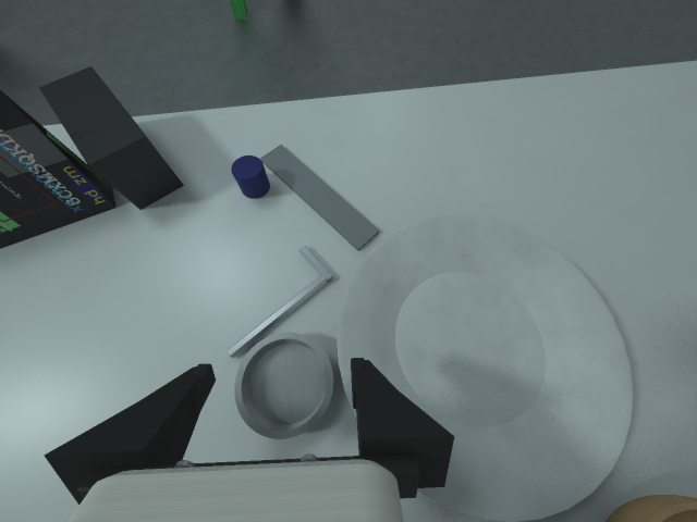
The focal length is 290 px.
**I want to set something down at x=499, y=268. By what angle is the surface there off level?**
25°

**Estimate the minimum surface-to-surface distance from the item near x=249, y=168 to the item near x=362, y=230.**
0.8 cm

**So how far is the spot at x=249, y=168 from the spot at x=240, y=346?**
12.5 cm

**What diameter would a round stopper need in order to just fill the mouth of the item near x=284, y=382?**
4.8 cm

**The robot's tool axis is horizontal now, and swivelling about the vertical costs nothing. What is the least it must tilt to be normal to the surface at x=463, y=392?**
90°

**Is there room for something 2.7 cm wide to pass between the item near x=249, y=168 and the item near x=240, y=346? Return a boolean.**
True

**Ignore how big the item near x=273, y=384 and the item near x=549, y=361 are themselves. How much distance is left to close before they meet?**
0.8 cm

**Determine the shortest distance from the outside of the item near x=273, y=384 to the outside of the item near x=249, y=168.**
11.1 cm

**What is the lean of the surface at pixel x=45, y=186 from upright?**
16°

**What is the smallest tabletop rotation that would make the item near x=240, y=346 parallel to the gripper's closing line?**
39°

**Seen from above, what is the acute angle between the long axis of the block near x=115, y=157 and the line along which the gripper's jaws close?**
52°

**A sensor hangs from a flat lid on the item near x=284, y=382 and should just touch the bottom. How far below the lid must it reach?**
1.1 cm

